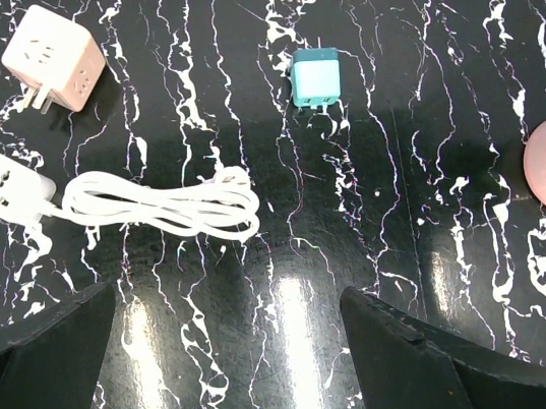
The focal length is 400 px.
line length the small teal charger @ 316,65 to the pale pink adapter @ 52,54 (mm) = 226
the small teal charger @ 316,65 camera depth (mm) = 355
the small teal charger @ 316,65 breadth (mm) = 44
